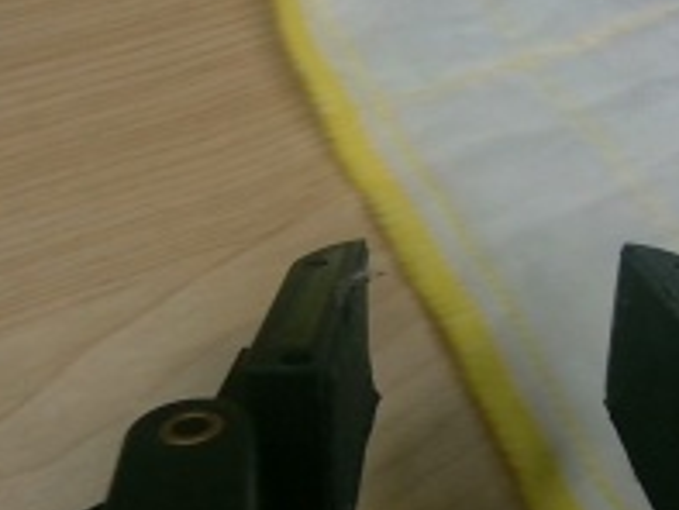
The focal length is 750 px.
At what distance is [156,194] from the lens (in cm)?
14.9

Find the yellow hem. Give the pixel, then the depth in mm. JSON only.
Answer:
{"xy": [453, 298], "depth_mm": 133}

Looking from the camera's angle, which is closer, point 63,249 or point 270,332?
point 270,332

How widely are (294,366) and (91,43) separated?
4.88 inches

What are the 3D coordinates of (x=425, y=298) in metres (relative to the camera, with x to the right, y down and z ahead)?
(0.016, 0.008, 0.134)

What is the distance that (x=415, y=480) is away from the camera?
11.7 centimetres

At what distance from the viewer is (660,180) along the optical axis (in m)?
0.145

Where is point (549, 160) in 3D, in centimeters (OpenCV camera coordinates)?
(4.3, -1.9, 14.8)

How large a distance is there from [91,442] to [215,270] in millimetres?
36

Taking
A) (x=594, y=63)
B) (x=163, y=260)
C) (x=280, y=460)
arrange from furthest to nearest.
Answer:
(x=594, y=63) > (x=163, y=260) > (x=280, y=460)

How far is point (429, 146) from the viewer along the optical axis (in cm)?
15.2

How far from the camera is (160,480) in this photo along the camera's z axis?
6.5cm

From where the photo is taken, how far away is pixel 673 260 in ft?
0.290

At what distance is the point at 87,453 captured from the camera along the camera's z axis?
12.3cm

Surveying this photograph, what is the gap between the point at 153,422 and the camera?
0.073 metres

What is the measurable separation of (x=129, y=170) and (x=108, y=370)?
0.140ft

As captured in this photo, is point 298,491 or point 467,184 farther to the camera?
point 467,184

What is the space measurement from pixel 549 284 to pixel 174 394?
68mm
